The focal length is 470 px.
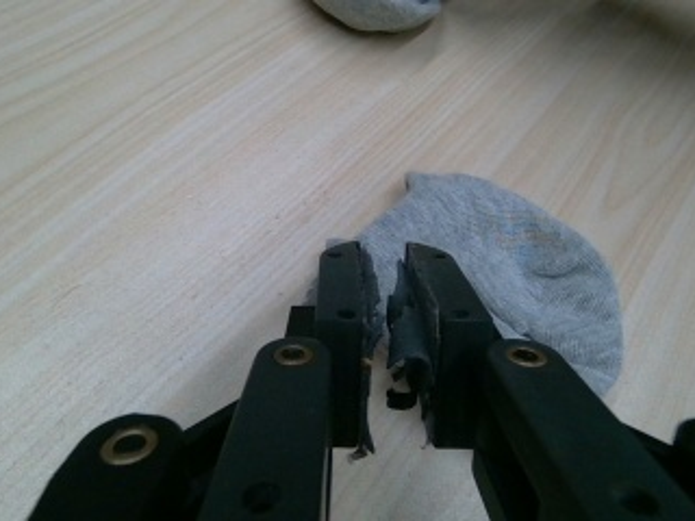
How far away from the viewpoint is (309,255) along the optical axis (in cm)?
15.3

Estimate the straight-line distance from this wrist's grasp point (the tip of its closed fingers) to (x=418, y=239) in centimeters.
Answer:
3.3

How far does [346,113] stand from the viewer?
18.8cm

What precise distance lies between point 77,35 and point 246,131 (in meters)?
0.087

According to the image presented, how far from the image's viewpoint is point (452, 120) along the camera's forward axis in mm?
195

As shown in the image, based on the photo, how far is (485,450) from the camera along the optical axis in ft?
0.246

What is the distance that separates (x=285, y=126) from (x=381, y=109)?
4.1 cm

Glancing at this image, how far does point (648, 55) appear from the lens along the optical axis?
0.791 ft

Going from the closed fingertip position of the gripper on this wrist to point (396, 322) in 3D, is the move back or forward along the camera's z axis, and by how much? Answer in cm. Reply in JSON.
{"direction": "back", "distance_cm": 1.9}

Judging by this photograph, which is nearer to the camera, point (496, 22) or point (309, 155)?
point (309, 155)

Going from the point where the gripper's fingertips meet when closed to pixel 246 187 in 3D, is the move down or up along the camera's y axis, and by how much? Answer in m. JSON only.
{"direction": "up", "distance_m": 0.032}

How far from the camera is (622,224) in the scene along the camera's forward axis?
17.9cm

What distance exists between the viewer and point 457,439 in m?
0.080

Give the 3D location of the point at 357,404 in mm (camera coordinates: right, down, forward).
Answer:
(2, 25, 80)

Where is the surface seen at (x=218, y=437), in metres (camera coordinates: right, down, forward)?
(-0.019, 0.026, 0.068)

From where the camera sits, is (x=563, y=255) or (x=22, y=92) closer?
(x=563, y=255)

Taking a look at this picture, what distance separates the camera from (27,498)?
0.108m

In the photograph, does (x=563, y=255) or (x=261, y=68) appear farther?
(x=261, y=68)

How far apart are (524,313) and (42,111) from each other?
0.178 meters

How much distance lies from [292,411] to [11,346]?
10.6cm

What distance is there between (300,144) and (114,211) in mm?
69

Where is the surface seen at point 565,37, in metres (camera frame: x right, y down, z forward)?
(0.111, -0.113, 0.238)

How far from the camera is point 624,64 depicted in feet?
0.768

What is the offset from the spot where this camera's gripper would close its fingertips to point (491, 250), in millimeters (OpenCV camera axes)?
(35, -9, 33)

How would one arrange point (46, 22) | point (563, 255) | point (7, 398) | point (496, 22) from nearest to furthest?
point (7, 398)
point (563, 255)
point (46, 22)
point (496, 22)

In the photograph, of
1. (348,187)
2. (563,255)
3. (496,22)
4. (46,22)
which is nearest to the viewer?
(563,255)

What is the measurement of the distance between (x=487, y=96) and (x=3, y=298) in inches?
7.64
